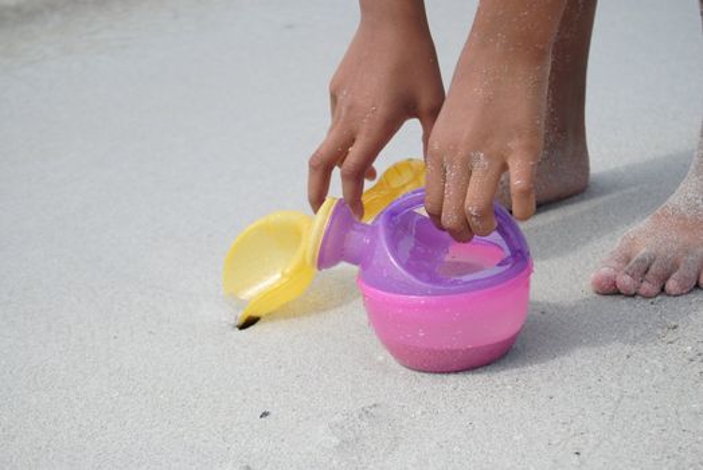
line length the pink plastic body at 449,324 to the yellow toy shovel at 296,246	21 cm
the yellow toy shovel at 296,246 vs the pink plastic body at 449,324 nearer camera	the pink plastic body
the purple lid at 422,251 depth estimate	100 cm
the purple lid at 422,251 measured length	13 cm
